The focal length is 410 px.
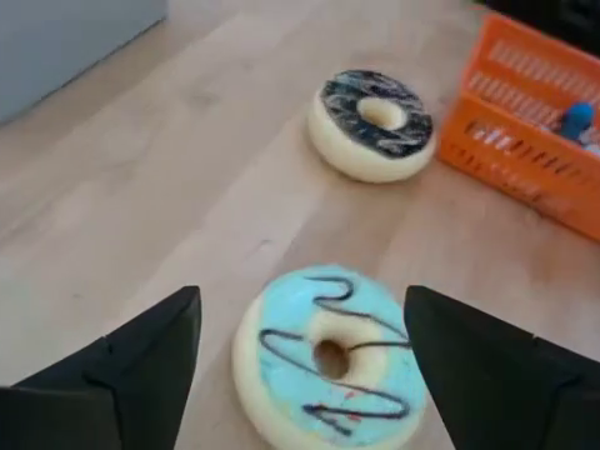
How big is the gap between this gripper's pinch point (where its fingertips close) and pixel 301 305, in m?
0.07

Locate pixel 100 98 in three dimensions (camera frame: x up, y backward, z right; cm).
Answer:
(7.9, -24.1, -12.4)

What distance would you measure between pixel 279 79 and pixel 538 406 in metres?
0.27

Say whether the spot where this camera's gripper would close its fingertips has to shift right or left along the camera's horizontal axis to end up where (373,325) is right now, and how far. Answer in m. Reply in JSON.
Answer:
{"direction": "right", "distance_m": 0.031}

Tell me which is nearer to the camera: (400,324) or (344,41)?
(400,324)

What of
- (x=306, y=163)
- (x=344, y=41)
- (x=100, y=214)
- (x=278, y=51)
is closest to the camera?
(x=100, y=214)

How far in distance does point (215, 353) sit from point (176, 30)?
23.6 cm

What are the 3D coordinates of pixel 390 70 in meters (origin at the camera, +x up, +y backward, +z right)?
(0.122, -0.328, 0.071)

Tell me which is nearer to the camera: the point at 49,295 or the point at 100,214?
the point at 49,295

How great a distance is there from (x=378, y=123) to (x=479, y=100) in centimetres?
5.6

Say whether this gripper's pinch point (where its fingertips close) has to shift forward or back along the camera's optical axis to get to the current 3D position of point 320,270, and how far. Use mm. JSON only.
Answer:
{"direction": "forward", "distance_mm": 80}

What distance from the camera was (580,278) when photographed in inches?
10.25

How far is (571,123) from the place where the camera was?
0.29 metres

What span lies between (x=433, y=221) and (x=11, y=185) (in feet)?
0.78

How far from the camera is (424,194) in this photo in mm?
265

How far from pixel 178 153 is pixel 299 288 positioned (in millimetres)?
115

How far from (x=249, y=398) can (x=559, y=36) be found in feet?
1.52

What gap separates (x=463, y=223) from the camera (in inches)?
10.26

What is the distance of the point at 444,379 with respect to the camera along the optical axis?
0.298 ft

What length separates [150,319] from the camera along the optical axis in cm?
8.1

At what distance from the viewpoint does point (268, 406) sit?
0.15 metres

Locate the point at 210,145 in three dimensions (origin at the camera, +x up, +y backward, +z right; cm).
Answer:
(4.8, -24.3, -5.5)

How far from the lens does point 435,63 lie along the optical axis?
1.143 ft

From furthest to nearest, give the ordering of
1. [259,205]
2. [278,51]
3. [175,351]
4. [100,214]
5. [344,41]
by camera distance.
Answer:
[344,41], [278,51], [259,205], [100,214], [175,351]

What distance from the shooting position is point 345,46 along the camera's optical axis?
12.99 inches

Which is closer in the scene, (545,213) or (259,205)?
(259,205)

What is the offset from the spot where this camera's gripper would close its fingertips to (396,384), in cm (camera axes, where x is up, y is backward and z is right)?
(-4.4, -5.6, 3.8)
